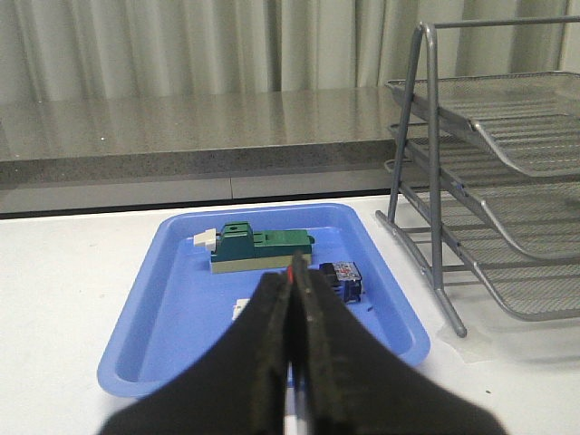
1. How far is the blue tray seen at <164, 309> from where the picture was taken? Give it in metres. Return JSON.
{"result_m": 0.460}
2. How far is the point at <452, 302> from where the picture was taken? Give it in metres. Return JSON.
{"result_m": 0.461}
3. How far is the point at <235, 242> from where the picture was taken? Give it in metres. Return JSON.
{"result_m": 0.513}
